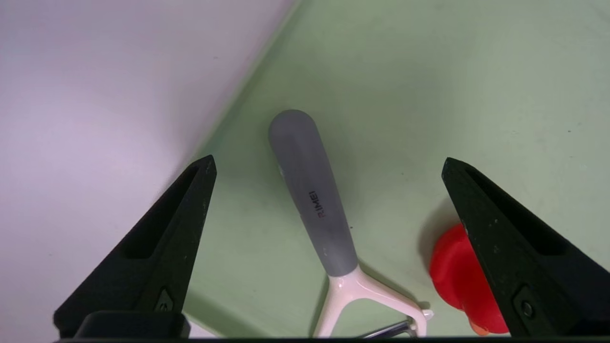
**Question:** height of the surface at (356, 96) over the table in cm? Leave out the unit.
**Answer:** 0.0

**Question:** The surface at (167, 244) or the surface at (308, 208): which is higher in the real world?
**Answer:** surface at (167, 244)

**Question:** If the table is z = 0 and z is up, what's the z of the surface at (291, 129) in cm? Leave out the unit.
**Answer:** 2.3

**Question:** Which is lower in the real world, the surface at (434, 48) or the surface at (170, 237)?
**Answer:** surface at (434, 48)

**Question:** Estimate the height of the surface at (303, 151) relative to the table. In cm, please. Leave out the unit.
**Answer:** 2.3

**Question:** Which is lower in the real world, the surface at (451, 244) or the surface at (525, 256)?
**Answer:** surface at (451, 244)

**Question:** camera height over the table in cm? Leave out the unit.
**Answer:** 16.1

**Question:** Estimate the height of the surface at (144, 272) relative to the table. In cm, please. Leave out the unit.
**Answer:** 9.4

